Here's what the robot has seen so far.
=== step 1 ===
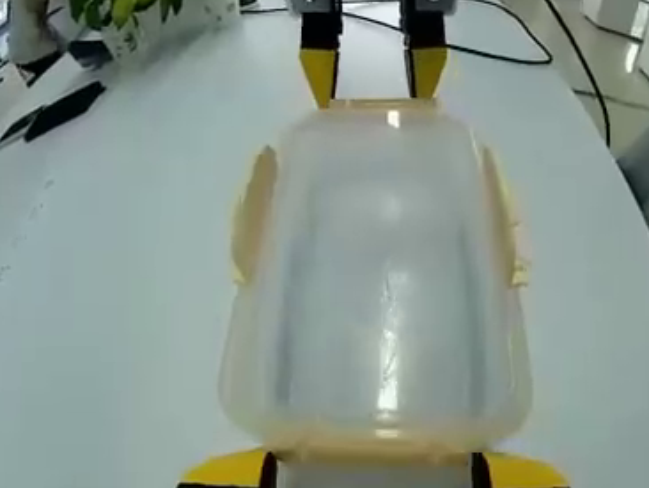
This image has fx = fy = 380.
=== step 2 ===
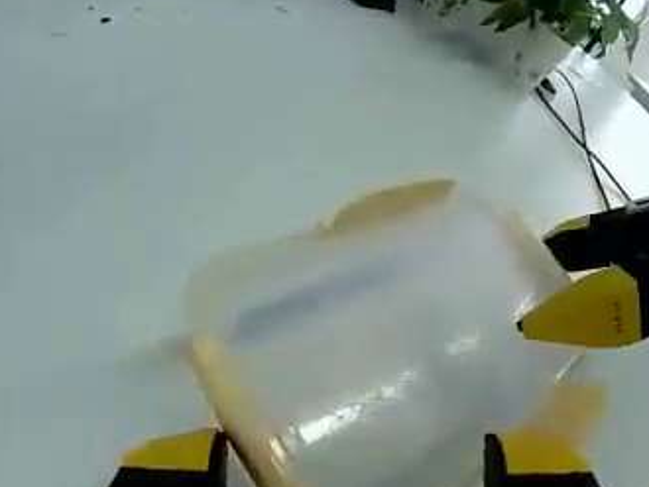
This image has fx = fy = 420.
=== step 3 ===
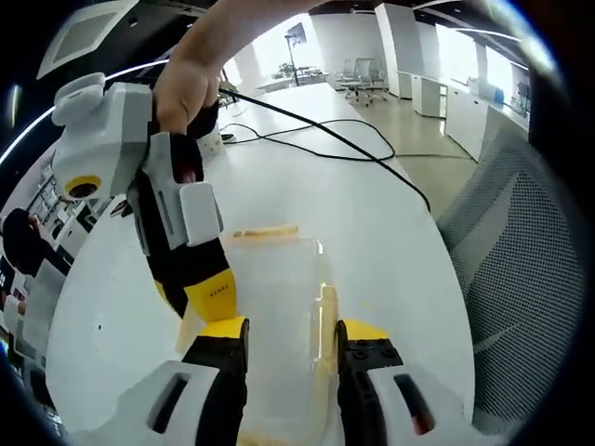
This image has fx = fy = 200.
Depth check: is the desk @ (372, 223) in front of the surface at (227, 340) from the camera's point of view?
No
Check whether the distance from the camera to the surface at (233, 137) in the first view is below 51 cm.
Yes
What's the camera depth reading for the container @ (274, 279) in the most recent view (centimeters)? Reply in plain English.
The container @ (274, 279) in the most recent view appears at a camera distance of 22.5 cm.
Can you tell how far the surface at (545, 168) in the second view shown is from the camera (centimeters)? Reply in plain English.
From the lens, the surface at (545, 168) in the second view shown is about 43.4 cm away.
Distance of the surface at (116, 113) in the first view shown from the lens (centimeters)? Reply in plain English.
From where the picture was taken, the surface at (116, 113) in the first view shown is about 42.9 cm away.
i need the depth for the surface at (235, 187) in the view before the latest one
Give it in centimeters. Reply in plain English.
Along the camera's viewing axis, the surface at (235, 187) in the view before the latest one is 24.7 cm out.
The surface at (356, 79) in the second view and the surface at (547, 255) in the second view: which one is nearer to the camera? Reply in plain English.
Looking at the surface at (356, 79) in the second view and the surface at (547, 255) in the second view, the camera sits closer to the surface at (547, 255) in the second view.
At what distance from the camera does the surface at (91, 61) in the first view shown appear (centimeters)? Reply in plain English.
Seen from the camera, the surface at (91, 61) in the first view shown lies at a depth of 57.8 cm.
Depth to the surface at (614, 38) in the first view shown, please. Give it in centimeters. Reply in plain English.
The depth of the surface at (614, 38) in the first view shown is 229.1 cm.
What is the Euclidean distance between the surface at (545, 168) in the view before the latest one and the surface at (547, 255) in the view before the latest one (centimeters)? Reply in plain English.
In the real scene, the surface at (545, 168) in the view before the latest one and the surface at (547, 255) in the view before the latest one are separated by 29.4 cm, point to point.
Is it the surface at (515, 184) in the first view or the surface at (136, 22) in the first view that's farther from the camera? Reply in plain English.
Of the surface at (515, 184) in the first view and the surface at (136, 22) in the first view, the one farther from the camera is the surface at (136, 22) in the first view.
